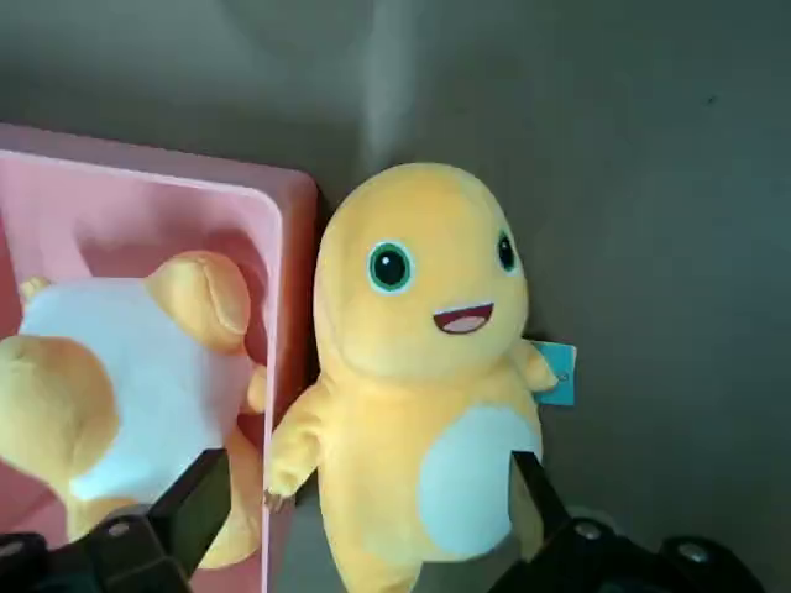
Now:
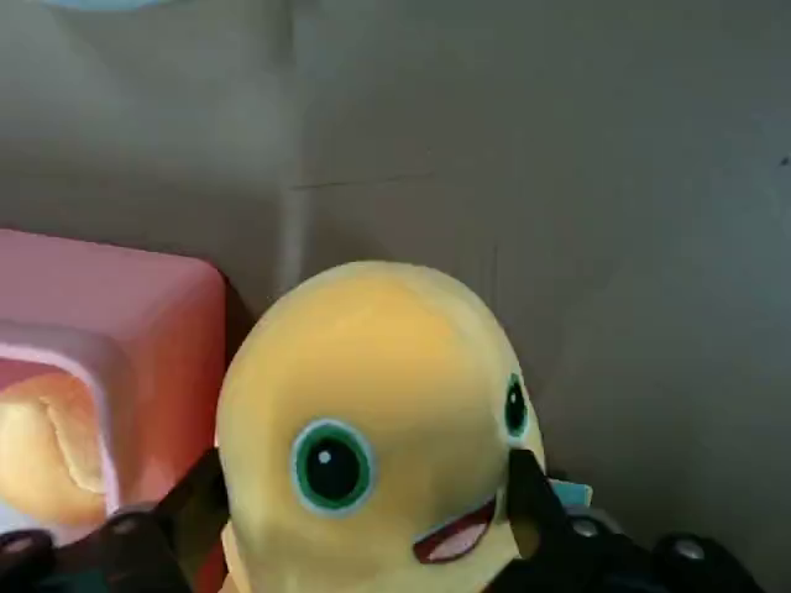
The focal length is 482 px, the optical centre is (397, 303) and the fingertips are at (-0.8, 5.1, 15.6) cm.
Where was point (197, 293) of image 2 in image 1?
[303, 188]
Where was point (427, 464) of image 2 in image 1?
[445, 268]
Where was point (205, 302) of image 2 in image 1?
[307, 196]
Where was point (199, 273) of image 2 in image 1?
[304, 178]
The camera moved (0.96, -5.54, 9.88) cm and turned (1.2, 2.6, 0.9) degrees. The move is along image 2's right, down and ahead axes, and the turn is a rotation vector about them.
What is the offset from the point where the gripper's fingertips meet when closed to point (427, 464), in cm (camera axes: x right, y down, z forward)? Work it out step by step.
Match in image 1: (445, 268)
Lens distortion: small
Corrected for the turn = (445, 268) rotated by (-1.2, -2.6, -0.9) degrees = (422, 278)
Parallax in y = 278 − 464 = -186 px
Pixels from centre = 278 − 303 = -25 px
Depth = (focal length × move down − pixels from centre × move ahead) ÷ parallax = (482 × (-5.54) − (-25) × 9.88) ÷ (-186) = (-2670.28 − (-247)) ÷ (-186) = -2423.28 ÷ (-186) = 13.0 cm
Right of the camera = (x − centre x) × depth ÷ focal length = (427 − 397) × 13.0 ÷ 482 = 0.8 cm
Down from the camera = (y − centre y) × depth ÷ focal length = (464 − 303) × 13.0 ÷ 482 = 4.3 cm
Offset = (right, down, depth) − fingertips = (0.8, 4.3, 13.0) − (-0.8, 5.1, 15.6) = (1.6, -0.8, -2.6) cm
Would closing now pinch that exact spot? maybe
